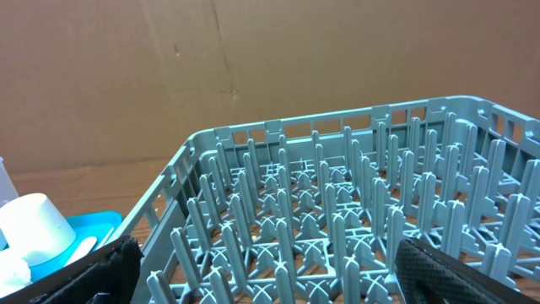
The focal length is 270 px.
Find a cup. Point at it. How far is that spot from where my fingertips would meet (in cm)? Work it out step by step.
Where the fingertips would meet: pixel (266, 251), depth ~ 9.5 cm
Cup: pixel (38, 231), depth ~ 38.6 cm
Ahead = object depth - fingertip depth = 38.6 - 9.5 = 29.1 cm
Right of the fingertips ~ -32.6 cm
Down from the fingertips ~ 8.0 cm
Distance = sqrt(ahead**2 + right**2 + down**2) = sqrt(29.1**2 + (-32.6)**2 + 8.0**2) = 44.4 cm
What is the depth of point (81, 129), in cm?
67.8
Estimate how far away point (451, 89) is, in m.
0.548
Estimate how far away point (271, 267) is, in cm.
30.9
